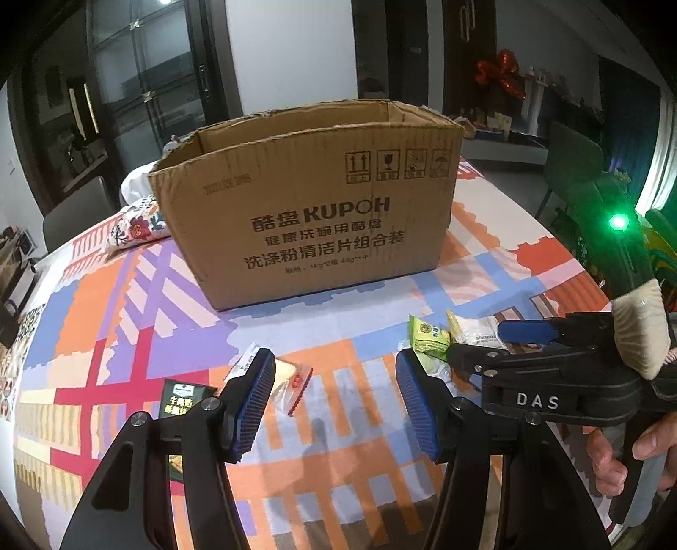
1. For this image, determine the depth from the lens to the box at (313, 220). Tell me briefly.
Somewhere near 18.7 cm.
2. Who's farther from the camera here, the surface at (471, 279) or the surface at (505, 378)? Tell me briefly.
The surface at (471, 279), it's more distant.
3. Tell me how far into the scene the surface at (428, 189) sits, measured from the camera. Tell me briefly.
Close to 18.2 cm.
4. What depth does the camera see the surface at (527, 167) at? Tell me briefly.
Estimated at 205.4 cm.
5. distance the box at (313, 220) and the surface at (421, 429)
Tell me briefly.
My estimate is 15.5 cm.
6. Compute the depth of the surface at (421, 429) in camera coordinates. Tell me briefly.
7.5 cm, roughly.
